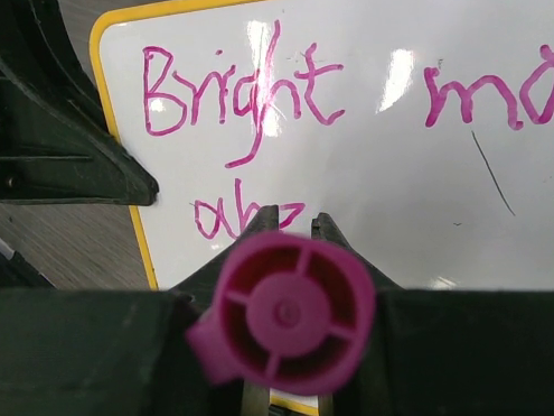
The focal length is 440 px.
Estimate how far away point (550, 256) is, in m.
0.150
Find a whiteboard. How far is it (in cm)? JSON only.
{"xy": [520, 185], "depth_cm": 14.7}
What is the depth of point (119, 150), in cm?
21.6
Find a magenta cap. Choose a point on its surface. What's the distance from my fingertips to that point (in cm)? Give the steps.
Where the fingertips would meet: at (294, 221), depth ~ 14.9 cm
Magenta cap: at (287, 323), depth ~ 4.8 cm
Forward = object depth - fingertip depth = 4.8 - 14.9 = -10.1 cm
Right of the fingertips ~ 0.1 cm
Down from the fingertips ~ -0.1 cm
Total distance = sqrt(forward**2 + right**2 + down**2) = sqrt((-10.1)**2 + 0.1**2 + (-0.1)**2) = 10.1 cm
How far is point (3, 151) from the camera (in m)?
0.215
